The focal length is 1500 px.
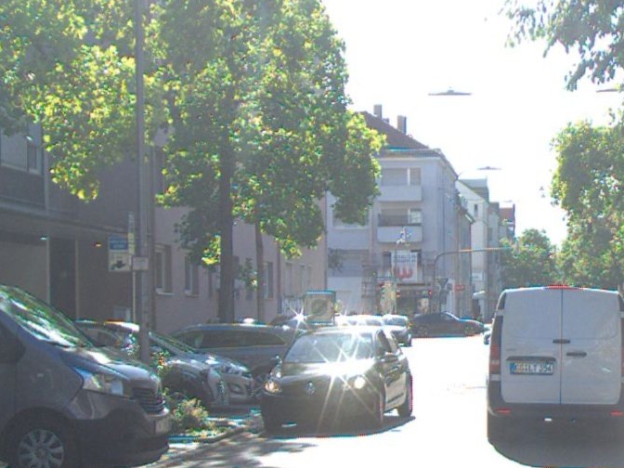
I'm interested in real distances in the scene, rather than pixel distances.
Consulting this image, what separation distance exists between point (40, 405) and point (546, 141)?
28726mm

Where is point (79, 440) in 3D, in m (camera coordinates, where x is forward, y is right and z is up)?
(14.75, -2.21, -1.90)

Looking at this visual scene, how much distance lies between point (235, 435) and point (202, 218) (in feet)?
69.3

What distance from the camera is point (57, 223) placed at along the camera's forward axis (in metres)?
36.8

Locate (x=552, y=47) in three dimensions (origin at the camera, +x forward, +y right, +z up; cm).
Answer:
(1697, 272, 202)

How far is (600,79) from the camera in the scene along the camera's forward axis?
16766mm

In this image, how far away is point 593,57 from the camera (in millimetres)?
16488

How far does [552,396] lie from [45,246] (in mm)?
26503

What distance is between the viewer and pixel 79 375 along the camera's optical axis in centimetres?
1478

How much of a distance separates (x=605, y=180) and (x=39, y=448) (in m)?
26.4

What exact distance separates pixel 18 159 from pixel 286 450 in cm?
2379

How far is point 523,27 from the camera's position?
1721 centimetres

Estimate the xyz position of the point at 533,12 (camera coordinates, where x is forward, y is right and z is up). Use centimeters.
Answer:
(1715, 253, 242)

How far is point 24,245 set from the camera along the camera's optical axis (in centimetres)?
4235

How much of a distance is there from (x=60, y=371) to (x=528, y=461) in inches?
194

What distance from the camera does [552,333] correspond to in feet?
58.8

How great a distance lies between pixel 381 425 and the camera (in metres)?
21.8

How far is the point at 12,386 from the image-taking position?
1481 cm
